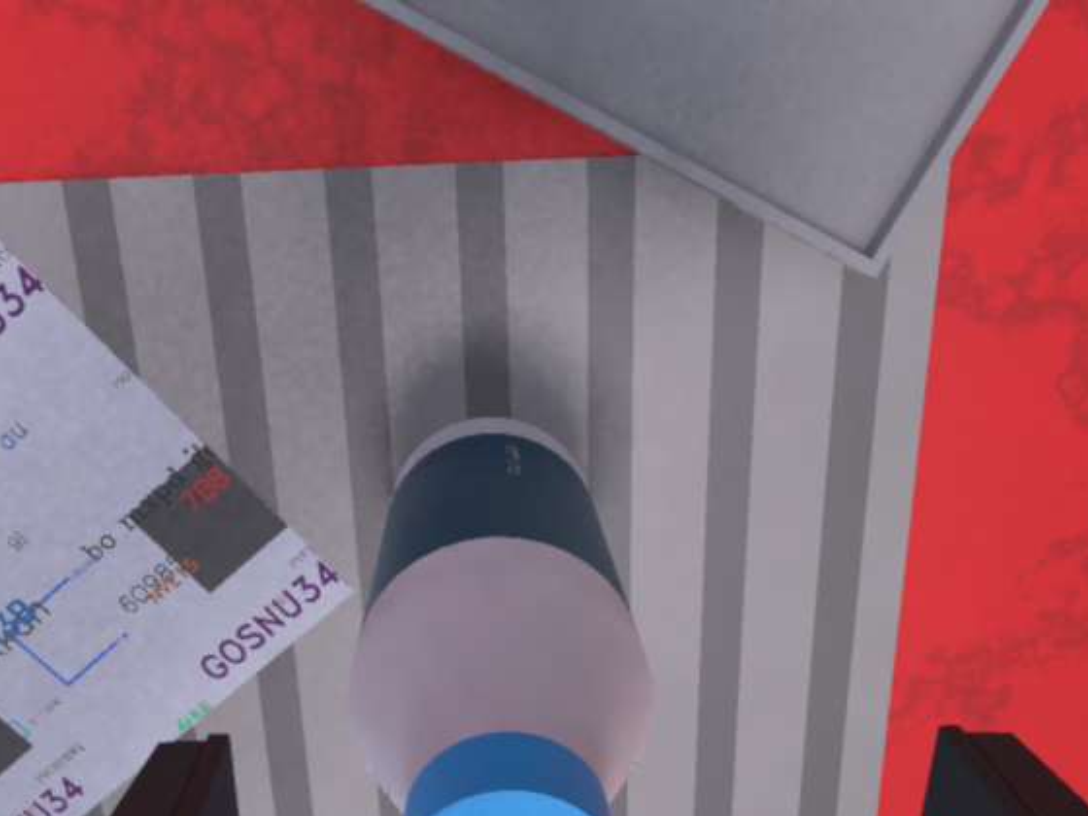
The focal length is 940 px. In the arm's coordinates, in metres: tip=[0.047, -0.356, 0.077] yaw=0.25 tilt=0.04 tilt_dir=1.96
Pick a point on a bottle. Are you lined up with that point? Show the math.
Bottle: pixel (500, 686)
Where the gripper would land: (511, 373)
Error right in the image ≈ -0.007 m
Error up in the image ≈ -0.022 m
Image right, in the arm's axes = (cos(yaw), sin(yaw)) = (cos(0.25), sin(0.25)) = (0.969, 0.247)
Image up, in the arm's axes = (-sin(yaw), cos(yaw)) = (-0.247, 0.969)
Move = error right · image right + error up · image up = -0.007 · (0.969, 0.247) + (-0.022) · (-0.247, 0.969) = (-0.001, -0.023) m
Target = tip + move = (0.047, -0.356) + (-0.001, -0.023) = (0.046, -0.379) m
Length of the move = √((-0.001)² + (-0.023)²) = 0.023 m
Lined up (within 0.02 m)? 0.023 ≥ 0.02, so no
